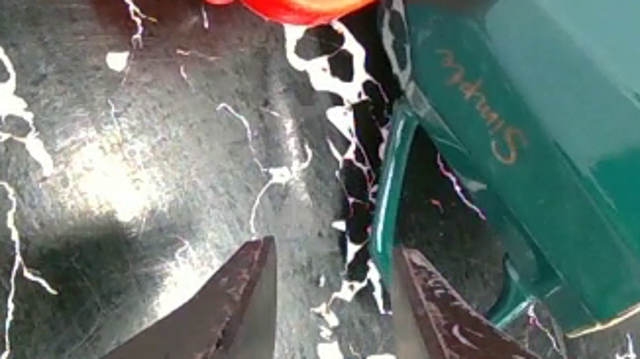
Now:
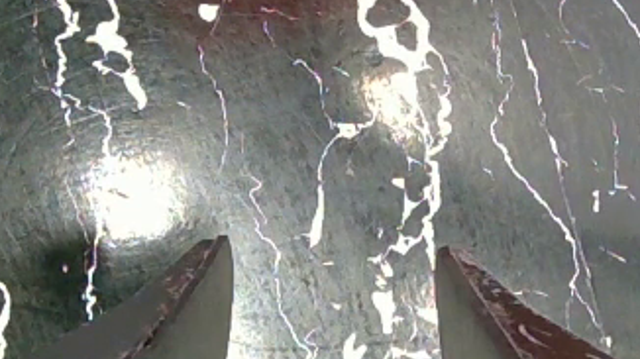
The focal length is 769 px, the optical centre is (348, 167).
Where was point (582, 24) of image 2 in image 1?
hidden
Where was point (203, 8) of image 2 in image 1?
[111, 57]
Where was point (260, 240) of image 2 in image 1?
hidden
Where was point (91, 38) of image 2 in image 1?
out of view
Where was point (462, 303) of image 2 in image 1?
on the gripper
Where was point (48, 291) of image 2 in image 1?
out of view
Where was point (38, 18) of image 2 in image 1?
out of view
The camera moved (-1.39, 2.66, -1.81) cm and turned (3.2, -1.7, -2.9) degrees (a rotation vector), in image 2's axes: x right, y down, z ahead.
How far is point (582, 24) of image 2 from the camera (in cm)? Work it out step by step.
Same point in image 1: hidden, so can't triangulate
Depth: about 29.7 cm
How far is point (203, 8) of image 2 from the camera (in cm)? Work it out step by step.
Same point in image 1: (111, 57)
Lens distortion: small
Without the rotation = (111, 57) rotated by (-3.2, 1.7, 2.9) degrees = (142, 90)
Shift in y = 90 - 8 = 82 px
Pixels from centre = 90 - 167 = -77 px
Depth = (focal length * move down - pixels from centre * move ahead) / shift = (769 * 2.66 - (-77) * (-1.81)) / 82 = (2045.54 - 139.37) / 82 = 1906.17 / 82 = 23.2 cm
